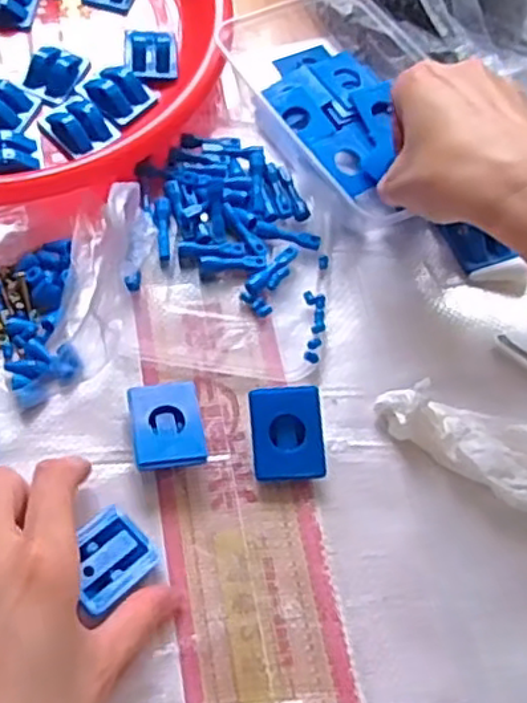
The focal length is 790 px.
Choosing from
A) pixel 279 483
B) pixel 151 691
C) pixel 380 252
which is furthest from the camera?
pixel 380 252

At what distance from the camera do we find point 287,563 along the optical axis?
37.8cm

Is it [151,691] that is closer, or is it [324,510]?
[151,691]

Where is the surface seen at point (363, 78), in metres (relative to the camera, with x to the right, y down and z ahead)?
(0.062, -0.175, 0.504)

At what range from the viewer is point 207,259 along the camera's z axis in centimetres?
43.3

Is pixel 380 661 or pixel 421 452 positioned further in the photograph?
pixel 421 452

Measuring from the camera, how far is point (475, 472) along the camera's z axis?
0.398m

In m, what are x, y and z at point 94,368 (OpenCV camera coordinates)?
(-0.086, 0.008, 0.394)

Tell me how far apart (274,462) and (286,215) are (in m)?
0.150

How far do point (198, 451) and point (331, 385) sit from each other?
86mm

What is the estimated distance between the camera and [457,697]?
36.8 cm

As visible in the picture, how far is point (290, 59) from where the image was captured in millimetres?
509

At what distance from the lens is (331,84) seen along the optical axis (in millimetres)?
496

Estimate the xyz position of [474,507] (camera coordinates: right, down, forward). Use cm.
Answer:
(10.0, 7.4, 40.5)

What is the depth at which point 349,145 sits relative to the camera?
481mm

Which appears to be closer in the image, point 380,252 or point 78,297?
point 78,297

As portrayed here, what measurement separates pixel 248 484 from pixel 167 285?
0.119m

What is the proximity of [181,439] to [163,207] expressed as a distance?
0.140 m

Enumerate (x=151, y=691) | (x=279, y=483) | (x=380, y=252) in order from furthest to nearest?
(x=380, y=252)
(x=279, y=483)
(x=151, y=691)

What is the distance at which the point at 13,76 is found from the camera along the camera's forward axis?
47.2cm

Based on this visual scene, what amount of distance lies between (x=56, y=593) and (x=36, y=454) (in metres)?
0.106

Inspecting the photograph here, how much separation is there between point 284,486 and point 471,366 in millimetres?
123

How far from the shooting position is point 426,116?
0.382 meters
